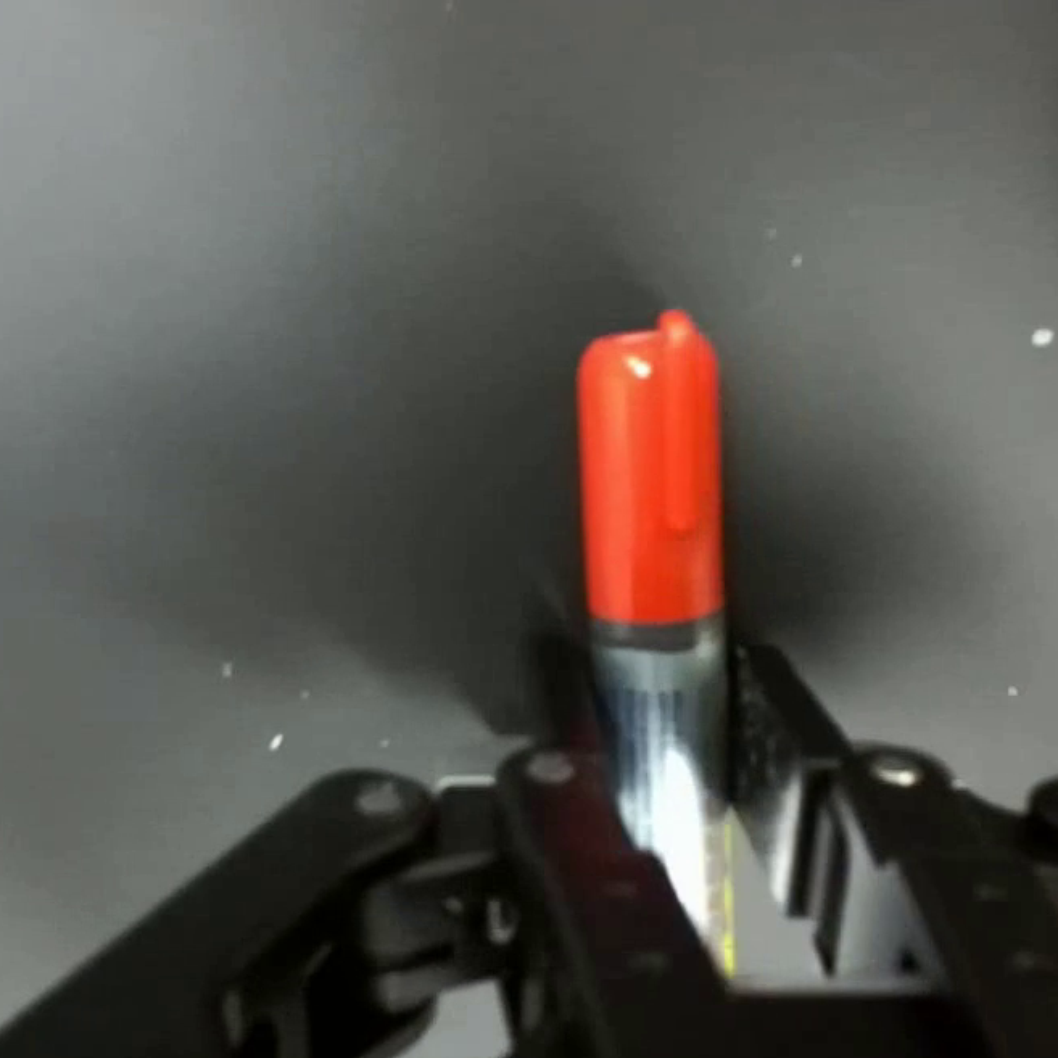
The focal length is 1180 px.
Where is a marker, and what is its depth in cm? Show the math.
Pixel: (644, 372)
Edge pixels: (592, 645), (726, 640)
Apparent size = √((726 - 592)² + (645 - 640)²) = 134 px
Actual size ≈ 1.8 cm
Distance from the camera = focal length · actual size / apparent size = 1180 · 1.8 / 134 = 15.9 cm
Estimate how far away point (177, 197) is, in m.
0.15
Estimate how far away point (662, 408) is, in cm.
14.9
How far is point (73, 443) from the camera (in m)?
0.16
